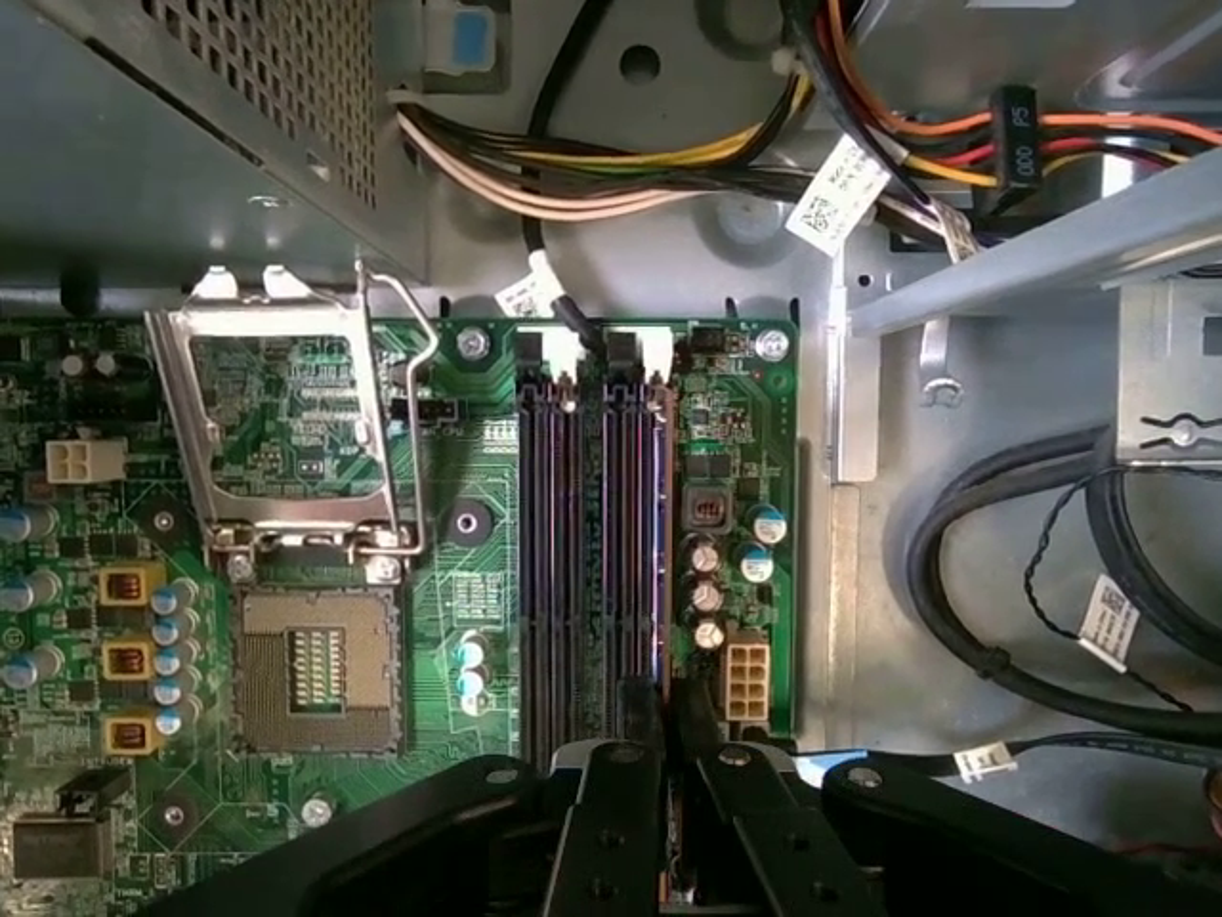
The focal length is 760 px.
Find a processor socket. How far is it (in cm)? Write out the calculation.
Pixel: (316, 660)
Endpoints: (239, 671), (396, 671)
Size in pixels = 396 - 239 = 157 px
True size ≈ 3.9 cm
Distance = focal length * true size / size in pixels = 760 * 3.9 / 157 = 18.9 cm
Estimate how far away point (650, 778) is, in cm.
10.8
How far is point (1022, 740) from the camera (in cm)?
19.9
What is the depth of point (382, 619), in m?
0.183
